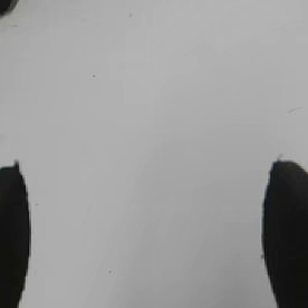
The range from the camera to point 8,162 is thirty-seven centimetres.
Point 118,100 sits thirty-nine centimetres from the camera.
Measured from the camera, the closer of point 293,302 and point 213,169 is point 293,302.
The range from the camera to point 174,101 is forty centimetres.
The range from the camera to point 225,47 is forty-two centimetres.
From the look of it, point 115,135 is thirty-eight centimetres from the camera.
